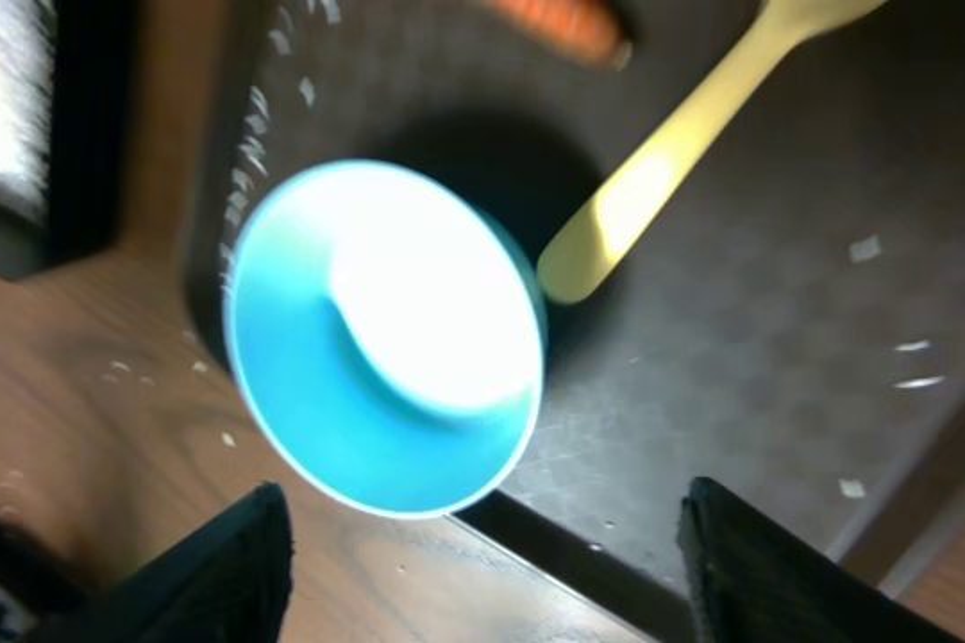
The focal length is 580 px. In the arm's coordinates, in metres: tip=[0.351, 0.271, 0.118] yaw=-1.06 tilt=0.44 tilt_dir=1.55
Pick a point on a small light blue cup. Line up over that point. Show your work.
Small light blue cup: pixel (406, 461)
Where the gripper would land: (607, 350)
Offset right in the image: about -0.070 m
Offset up in the image: about -0.047 m
Image right, in the arm's axes = (cos(yaw), sin(yaw)) = (cos(-1.06), sin(-1.06)) = (0.489, -0.872)
Image up, in the arm's axes = (-sin(yaw), cos(yaw)) = (0.872, 0.489)
Move = offset right * image right + offset up * image up = -0.070 * (0.489, -0.872) + (-0.047) * (0.872, 0.489) = (-0.075, 0.038) m
Goal = tip + move = (0.351, 0.271) + (-0.075, 0.038) = (0.276, 0.309) m
Length of the move = sqrt((-0.075)^2 + 0.038^2) = 0.084 m
Already lined up (within 0.02 m)? 0.084 >= 0.02, so no
